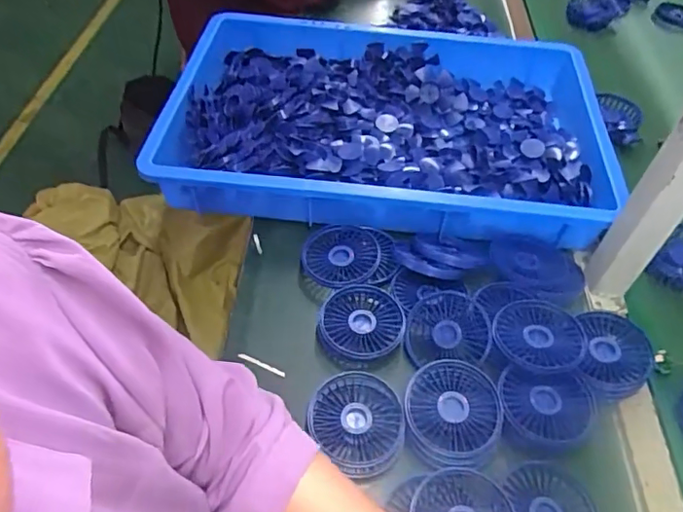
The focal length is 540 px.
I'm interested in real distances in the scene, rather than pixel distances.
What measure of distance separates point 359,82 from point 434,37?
14.0 cm

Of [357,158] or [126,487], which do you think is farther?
[357,158]

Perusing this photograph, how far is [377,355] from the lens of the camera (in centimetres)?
55.5

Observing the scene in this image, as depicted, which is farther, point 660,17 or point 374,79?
point 660,17

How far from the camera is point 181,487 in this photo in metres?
0.333

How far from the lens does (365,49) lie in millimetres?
796

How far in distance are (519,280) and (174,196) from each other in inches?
16.02

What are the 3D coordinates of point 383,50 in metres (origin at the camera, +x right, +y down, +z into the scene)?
(0.062, -0.301, 0.791)

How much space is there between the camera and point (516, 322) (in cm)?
54.5

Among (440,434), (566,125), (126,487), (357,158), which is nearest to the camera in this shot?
(126,487)

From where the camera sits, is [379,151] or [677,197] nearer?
[677,197]

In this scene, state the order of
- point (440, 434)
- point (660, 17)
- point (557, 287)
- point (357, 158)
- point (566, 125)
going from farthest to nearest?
point (660, 17) > point (566, 125) > point (357, 158) > point (557, 287) > point (440, 434)

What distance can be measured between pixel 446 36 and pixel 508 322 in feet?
1.555

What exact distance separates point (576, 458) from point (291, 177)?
0.399 m

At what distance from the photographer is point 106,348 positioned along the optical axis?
28.0 cm

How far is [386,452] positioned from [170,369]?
0.253 m

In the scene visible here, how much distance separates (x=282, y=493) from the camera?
0.406 metres

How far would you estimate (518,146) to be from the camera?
684 millimetres

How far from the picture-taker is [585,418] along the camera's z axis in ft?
1.642

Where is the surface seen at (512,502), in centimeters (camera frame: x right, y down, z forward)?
(14.8, 21.4, 46.9)

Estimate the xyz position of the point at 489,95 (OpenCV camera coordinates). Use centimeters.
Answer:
(22.2, -23.9, 80.8)

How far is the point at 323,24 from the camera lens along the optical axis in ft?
2.646
